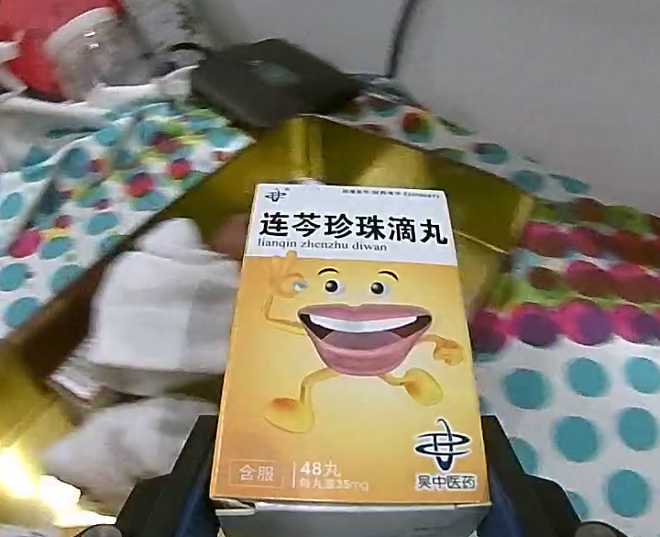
Operator: Give me the depth of the spot at column 84, row 232. (Unit: millimeters) Roughly is fine. Don't use digits.
Robot: Three hundred forty-one millimetres
Operator: Let me know the depth of the spot at column 296, row 373. (Unit: millimeters) Roughly is fine. Don't use digits.
Robot: One hundred ten millimetres
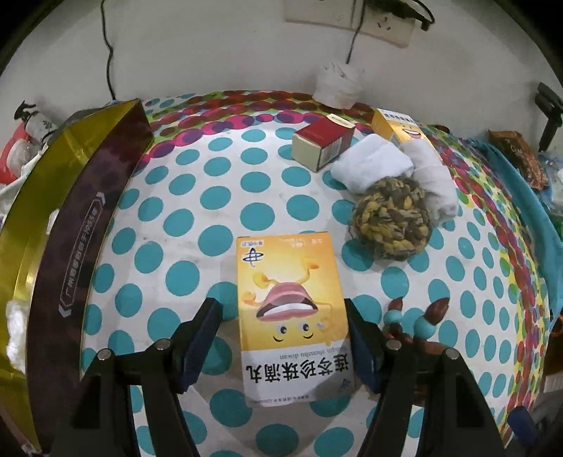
Operator: Give me the depth of the spot at column 154, row 108. (Unit: millimeters) Roughly is fine. Don't use digits.
Robot: Two hundred forty-four millimetres
Operator: Let me know the depth of the spot at column 261, row 302. (Unit: millimeters) Roughly is fine. Don't use digits.
Robot: Ninety-six millimetres
